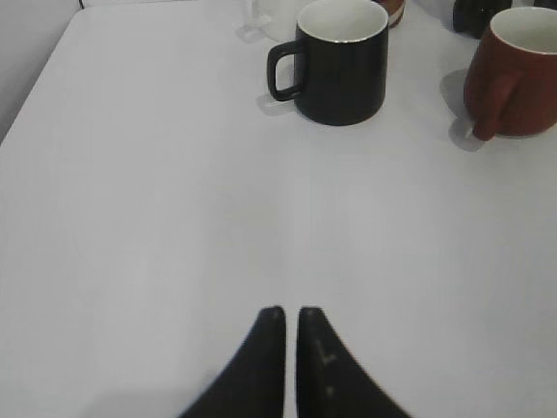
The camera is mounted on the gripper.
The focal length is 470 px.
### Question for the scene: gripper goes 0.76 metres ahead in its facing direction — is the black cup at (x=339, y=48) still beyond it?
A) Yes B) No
B)

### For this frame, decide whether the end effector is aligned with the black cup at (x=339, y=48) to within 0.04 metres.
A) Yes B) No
B)

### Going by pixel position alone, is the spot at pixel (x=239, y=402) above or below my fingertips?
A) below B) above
A)

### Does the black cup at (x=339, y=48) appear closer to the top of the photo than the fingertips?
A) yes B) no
A)

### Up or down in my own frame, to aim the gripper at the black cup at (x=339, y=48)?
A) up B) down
A)

